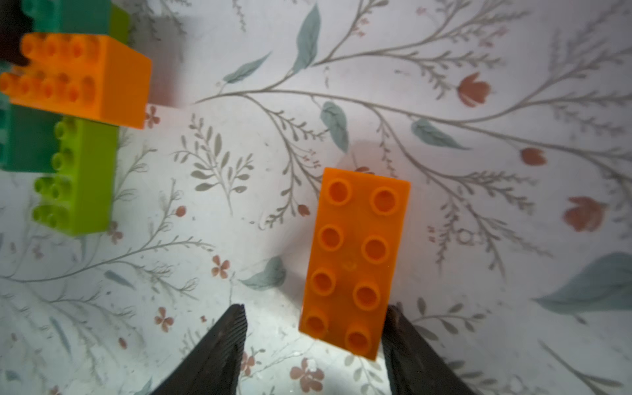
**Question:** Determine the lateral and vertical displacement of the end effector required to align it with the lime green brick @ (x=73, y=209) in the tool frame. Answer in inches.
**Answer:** You'd move 5 inches to the left and 1 inch up.

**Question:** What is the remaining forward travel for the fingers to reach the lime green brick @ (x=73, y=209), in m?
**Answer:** 0.05 meters along the approach axis.

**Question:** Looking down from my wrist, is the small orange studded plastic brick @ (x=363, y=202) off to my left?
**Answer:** Nope.

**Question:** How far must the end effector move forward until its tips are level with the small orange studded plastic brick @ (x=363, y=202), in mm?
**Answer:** It's 5 millimeters.

